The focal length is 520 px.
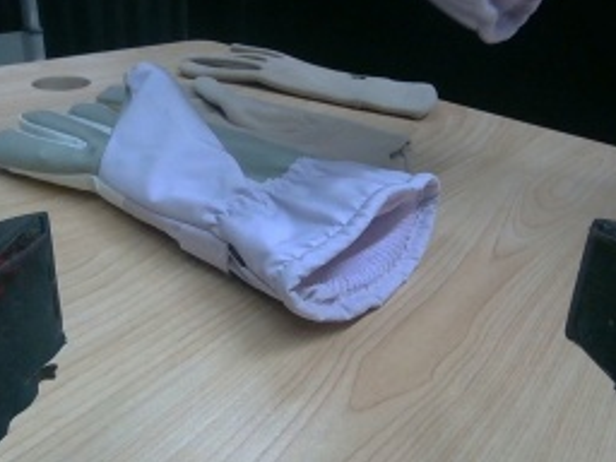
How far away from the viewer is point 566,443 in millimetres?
171

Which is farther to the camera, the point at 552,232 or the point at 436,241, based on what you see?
the point at 552,232

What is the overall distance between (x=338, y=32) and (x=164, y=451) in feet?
2.147

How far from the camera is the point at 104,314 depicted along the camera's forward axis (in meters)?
0.195

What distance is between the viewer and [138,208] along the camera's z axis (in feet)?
0.772

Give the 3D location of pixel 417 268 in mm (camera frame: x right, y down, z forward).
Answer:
(50, 17, 248)

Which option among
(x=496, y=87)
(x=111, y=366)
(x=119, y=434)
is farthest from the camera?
(x=496, y=87)

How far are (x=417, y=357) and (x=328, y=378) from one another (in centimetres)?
3.6

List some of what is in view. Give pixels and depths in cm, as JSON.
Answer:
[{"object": "tan glove", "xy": [314, 83], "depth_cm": 48.0}]

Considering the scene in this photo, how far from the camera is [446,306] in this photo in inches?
8.83

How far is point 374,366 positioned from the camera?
18.9cm

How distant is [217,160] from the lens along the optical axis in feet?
0.797

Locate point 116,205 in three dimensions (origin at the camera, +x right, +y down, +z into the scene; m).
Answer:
(-0.093, -0.012, 0.245)

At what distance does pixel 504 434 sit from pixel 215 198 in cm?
13.7

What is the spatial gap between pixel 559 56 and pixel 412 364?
472 millimetres

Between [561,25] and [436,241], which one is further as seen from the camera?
[561,25]

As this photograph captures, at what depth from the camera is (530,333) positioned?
0.709 feet

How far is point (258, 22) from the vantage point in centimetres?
79.8
